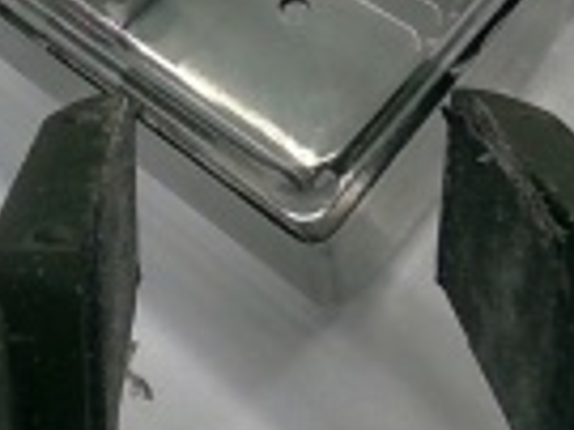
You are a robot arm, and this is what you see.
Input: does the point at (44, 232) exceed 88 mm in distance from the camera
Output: Nope.
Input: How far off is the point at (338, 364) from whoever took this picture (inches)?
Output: Roughly 5.4 in from the viewpoint.
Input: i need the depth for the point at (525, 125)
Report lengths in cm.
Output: It's about 8.9 cm away.
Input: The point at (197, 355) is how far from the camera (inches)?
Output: Roughly 5.5 in.
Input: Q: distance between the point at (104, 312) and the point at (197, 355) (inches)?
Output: It comes to 2.7 in.
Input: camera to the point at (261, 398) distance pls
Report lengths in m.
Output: Roughly 0.137 m.
